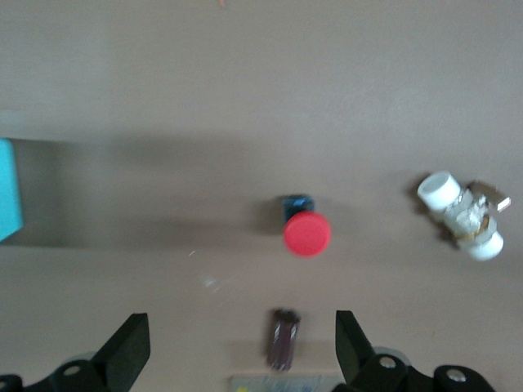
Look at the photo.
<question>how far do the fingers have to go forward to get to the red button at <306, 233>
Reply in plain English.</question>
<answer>102 millimetres or so.</answer>
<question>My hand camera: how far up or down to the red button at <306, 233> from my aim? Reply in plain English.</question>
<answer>About 25 millimetres up.</answer>
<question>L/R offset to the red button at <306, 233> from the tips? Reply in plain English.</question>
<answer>Looks like 46 millimetres to the right.</answer>
